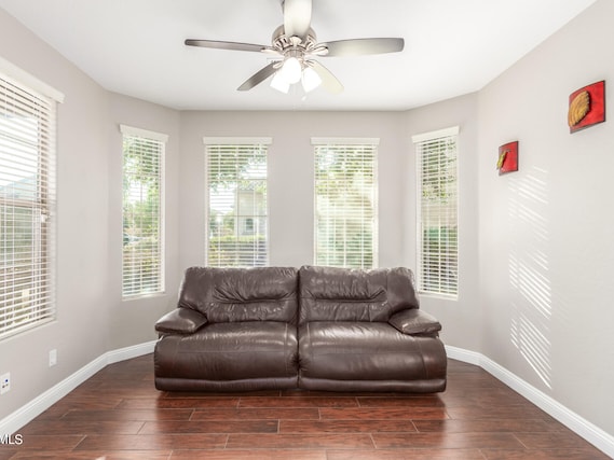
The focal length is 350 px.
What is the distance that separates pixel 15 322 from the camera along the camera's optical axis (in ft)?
7.91

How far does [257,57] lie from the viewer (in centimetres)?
296

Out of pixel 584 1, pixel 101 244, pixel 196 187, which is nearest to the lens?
pixel 584 1

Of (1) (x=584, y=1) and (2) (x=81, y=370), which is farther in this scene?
(2) (x=81, y=370)

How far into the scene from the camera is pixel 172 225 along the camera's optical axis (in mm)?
4136

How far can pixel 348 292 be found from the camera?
3.54 m

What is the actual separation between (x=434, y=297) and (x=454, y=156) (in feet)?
5.25

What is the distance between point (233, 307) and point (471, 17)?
3.06m

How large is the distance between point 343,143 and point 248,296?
218cm

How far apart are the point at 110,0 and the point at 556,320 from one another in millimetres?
3788

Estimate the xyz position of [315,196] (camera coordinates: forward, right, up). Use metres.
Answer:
(4.32, 0.10, 0.41)

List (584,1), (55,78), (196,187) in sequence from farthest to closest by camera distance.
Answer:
(196,187)
(55,78)
(584,1)

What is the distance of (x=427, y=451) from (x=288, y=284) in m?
1.85

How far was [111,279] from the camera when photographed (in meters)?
3.60

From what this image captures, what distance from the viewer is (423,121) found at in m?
4.17

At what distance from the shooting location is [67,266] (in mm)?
2936

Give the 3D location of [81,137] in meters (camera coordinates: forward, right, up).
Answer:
(3.16, -2.10, 0.86)

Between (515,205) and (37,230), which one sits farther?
(515,205)

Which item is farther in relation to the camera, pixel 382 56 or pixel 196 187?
pixel 196 187

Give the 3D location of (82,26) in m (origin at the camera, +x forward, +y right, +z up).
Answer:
(2.46, -1.63, 1.48)

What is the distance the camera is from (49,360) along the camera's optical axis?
8.75 ft

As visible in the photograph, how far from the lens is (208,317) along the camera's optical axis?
3.34 metres

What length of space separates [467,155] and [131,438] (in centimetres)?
393
